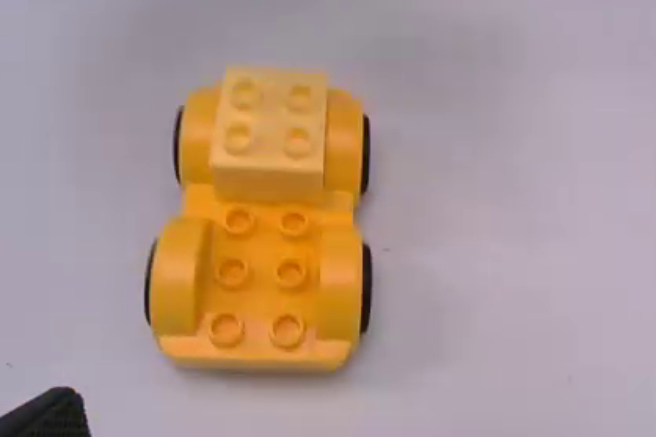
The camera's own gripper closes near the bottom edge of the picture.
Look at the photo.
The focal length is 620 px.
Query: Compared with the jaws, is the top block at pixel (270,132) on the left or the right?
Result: Left
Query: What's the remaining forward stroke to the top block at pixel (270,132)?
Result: 0.093 m
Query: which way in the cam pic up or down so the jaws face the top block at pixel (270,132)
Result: Up
